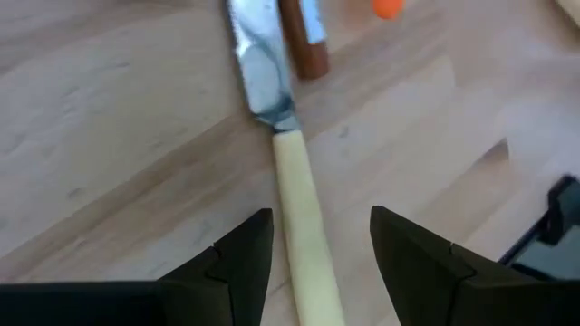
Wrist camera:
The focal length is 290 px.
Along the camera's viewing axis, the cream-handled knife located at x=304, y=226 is 11.3 cm out.
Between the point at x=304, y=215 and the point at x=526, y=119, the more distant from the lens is the point at x=526, y=119.
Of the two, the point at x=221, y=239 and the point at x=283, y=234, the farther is the point at x=283, y=234.
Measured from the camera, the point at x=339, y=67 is 11.0 cm away.
